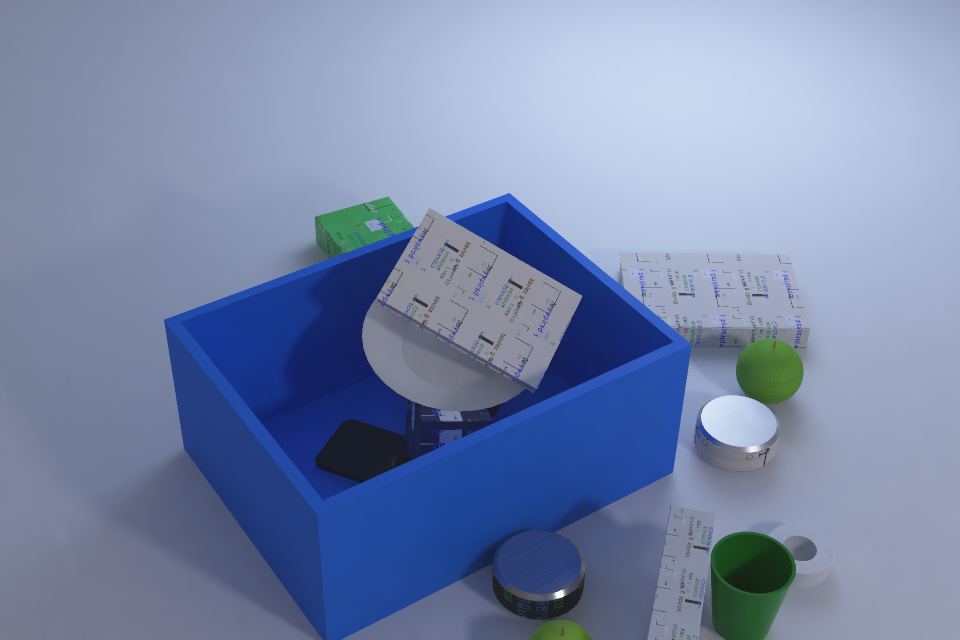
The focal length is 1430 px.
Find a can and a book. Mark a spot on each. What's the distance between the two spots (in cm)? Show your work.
Can: at (736, 433), depth ≈ 144.3 cm
Book: at (720, 296), depth ≈ 162.7 cm
Gap in the image plane ≈ 14.2 cm
Depth gap = 162.7 − 144.3 = 18.4 cm
Distance = √(gap in the image plane² + depth gap²) = √(14.2² + 18.4²) = 23.2 cm
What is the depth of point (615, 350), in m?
1.437
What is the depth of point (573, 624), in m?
1.229
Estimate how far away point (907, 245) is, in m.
1.761
